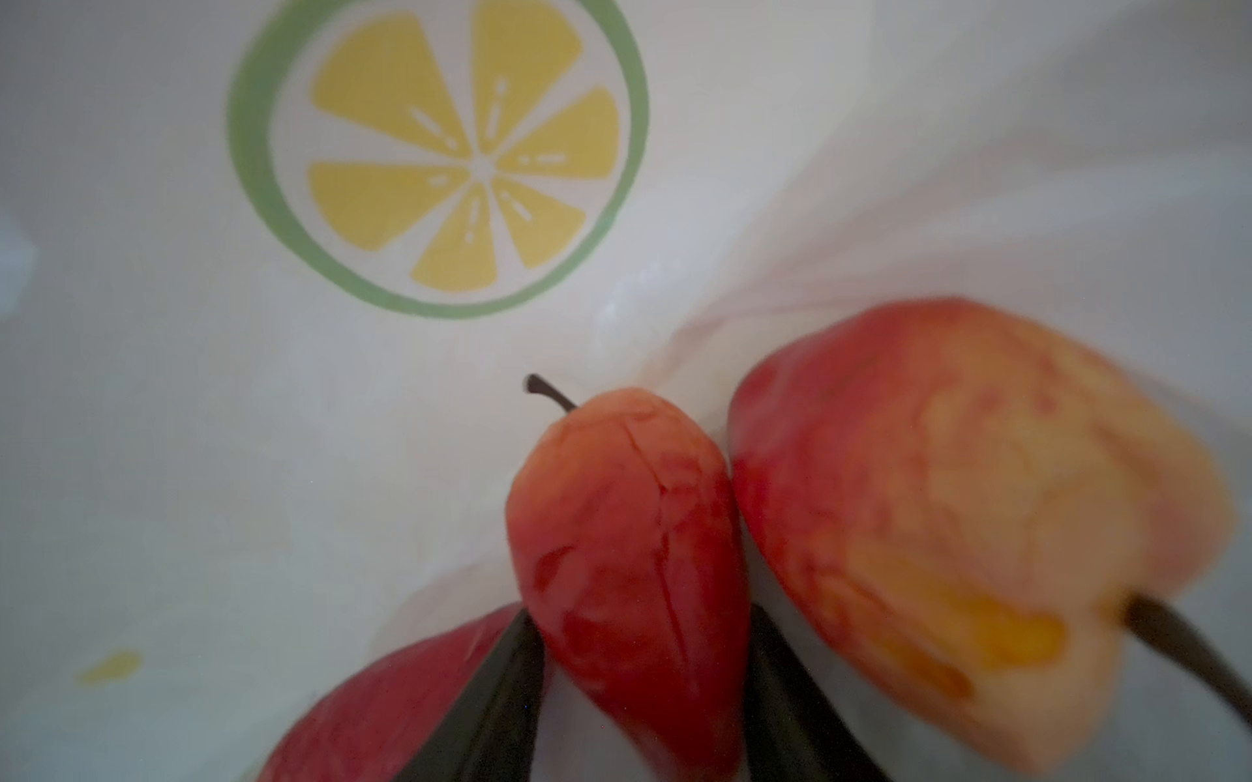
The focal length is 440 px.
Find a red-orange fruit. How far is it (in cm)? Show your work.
Position in the image: (630, 515)
Endpoints: (524, 607), (747, 574)
Size in pixels = sqrt((747 - 524)^2 + (607 - 574)^2) = 225 px
Real size: about 4.3 cm
Distance = focal length * real size / size in pixels = 440 * 4.3 / 225 = 8.4 cm
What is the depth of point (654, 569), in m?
0.077
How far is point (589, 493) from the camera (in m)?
0.081
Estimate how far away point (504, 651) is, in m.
0.077
